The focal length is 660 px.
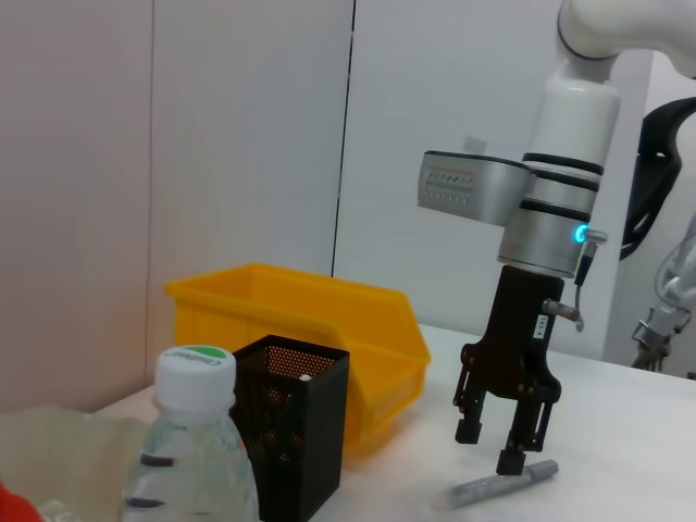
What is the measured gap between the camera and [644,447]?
630 mm

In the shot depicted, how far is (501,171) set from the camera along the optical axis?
40.8 centimetres

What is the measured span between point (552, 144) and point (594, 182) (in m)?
0.037

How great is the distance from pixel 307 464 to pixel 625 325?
2370 mm

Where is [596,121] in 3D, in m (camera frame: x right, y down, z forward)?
(0.167, -0.093, 0.435)

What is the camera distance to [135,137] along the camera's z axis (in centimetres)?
60.5

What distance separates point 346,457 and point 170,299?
0.831 ft

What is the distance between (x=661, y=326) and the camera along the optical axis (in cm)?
203.4

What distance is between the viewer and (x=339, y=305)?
66.7cm

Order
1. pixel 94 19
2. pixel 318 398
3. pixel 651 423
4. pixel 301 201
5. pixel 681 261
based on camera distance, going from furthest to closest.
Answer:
pixel 681 261 > pixel 301 201 > pixel 651 423 > pixel 94 19 > pixel 318 398

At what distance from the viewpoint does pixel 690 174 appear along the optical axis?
2407 mm

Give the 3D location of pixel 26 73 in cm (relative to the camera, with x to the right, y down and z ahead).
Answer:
(-23.2, -14.1, 49.4)

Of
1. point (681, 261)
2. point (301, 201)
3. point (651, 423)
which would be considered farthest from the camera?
point (681, 261)

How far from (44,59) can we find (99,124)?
0.240 ft

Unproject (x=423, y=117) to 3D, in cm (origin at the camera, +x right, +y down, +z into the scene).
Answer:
(11.8, -20.9, 94.6)

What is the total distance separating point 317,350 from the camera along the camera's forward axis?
0.503 m

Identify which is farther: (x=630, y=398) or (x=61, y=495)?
(x=630, y=398)

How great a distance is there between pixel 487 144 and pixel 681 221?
1.821 meters

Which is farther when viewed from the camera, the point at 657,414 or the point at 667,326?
the point at 667,326

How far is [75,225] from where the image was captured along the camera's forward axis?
0.558 meters

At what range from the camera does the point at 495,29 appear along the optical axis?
35.19 inches

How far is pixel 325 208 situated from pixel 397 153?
0.433ft

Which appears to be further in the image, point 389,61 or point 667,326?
point 667,326
